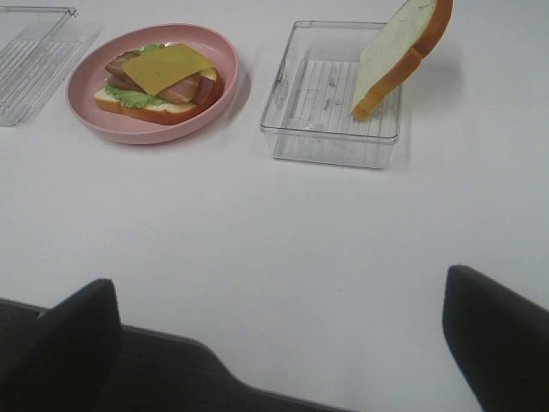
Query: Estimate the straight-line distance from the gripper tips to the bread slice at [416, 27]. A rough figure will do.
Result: approximately 14 inches
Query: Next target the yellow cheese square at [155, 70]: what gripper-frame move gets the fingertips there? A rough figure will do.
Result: left by 5 inches, then up by 1 inch, then forward by 16 inches
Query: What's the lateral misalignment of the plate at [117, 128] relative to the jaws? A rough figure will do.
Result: left by 7 inches
